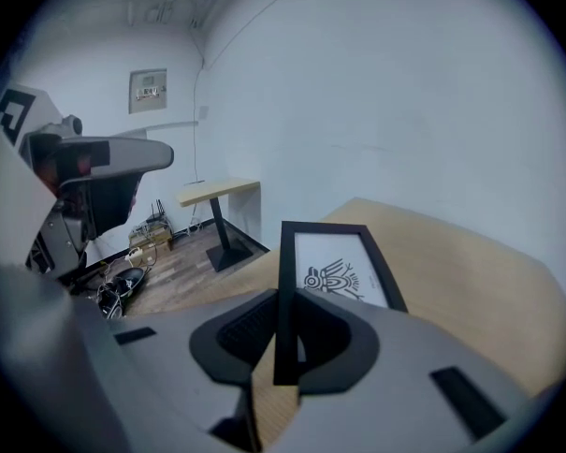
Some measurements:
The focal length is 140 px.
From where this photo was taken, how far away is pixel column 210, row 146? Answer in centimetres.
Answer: It's roughly 132.4 centimetres from the lens.
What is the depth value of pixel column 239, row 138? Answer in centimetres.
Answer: Estimated at 97.7 centimetres.
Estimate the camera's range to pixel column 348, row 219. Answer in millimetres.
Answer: Roughly 385 millimetres.
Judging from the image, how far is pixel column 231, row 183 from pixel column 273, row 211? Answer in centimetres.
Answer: The distance is about 36.1 centimetres.
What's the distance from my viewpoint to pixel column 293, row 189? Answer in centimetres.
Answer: It's about 82.1 centimetres away.
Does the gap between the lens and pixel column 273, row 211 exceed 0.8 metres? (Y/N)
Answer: Y
